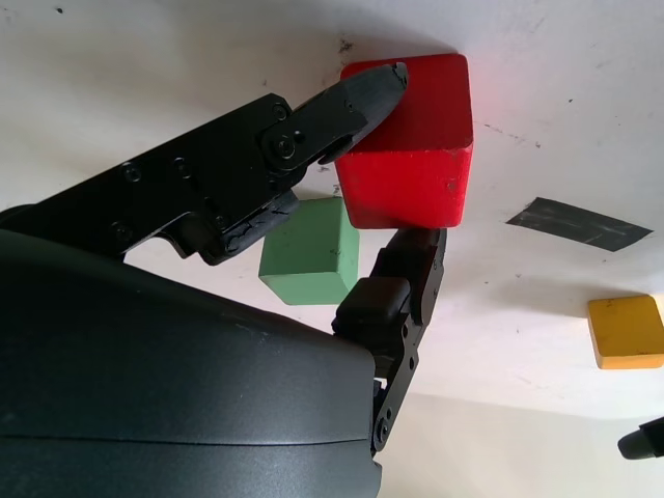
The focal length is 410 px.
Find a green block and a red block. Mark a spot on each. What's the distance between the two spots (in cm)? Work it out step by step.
Green block: at (309, 253), depth ≈ 22.0 cm
Red block: at (405, 175), depth ≈ 14.0 cm
Offset across the image ≈ 4.8 cm
Depth offset = 22.0 − 14.0 = 8.0 cm
Straight-line distance = √(offset across the image² + depth offset²) = √(4.8² + 8.0²) = 9.3 cm
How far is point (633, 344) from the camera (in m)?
0.311
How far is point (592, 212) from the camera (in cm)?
22.9
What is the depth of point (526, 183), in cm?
21.2
